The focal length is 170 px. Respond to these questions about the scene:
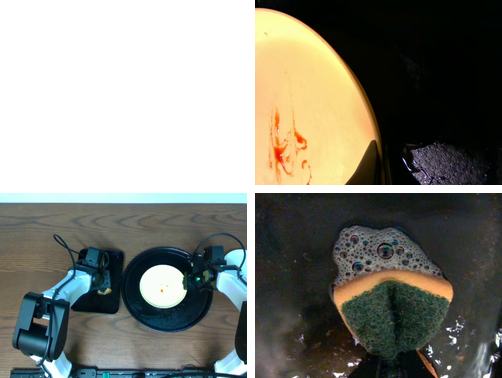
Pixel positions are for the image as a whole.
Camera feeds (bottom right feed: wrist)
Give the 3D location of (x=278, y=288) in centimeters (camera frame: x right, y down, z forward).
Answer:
(-4.8, 0.2, 8.4)

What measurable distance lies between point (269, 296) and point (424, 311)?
0.075m

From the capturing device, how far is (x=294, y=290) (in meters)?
0.084

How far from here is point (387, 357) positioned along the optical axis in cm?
7.1

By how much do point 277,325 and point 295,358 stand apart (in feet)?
0.067

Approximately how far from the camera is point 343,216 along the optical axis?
0.080 meters

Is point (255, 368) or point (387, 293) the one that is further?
point (255, 368)

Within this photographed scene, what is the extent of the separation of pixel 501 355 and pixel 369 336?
0.091 metres

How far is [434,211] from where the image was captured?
82 millimetres

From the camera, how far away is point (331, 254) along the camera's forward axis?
8.2cm

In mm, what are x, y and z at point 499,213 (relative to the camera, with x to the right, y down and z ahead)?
(68, -40, 88)

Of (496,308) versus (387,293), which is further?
(496,308)

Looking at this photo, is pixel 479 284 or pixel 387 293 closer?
pixel 387 293

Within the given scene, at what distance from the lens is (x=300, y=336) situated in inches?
3.49

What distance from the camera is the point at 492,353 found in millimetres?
101

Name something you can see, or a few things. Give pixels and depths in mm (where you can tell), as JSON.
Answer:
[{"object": "yellow-and-green sponge", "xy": [392, 314]}, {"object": "rectangular tray", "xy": [277, 270], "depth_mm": 82}]

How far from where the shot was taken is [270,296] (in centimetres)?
8.6

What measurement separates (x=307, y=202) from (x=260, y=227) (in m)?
0.025
